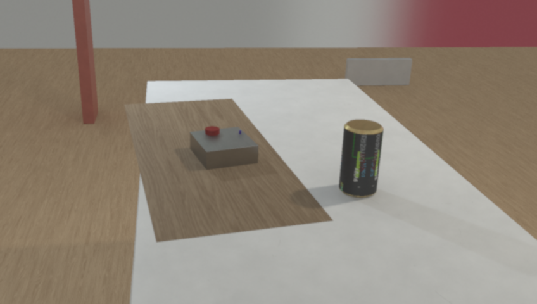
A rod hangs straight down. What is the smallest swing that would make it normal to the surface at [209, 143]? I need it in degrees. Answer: 0 degrees
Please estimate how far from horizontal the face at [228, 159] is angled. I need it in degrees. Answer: 90 degrees
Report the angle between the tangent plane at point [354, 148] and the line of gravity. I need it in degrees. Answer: 0 degrees
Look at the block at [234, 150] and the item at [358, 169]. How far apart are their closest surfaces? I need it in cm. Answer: 17.4 cm
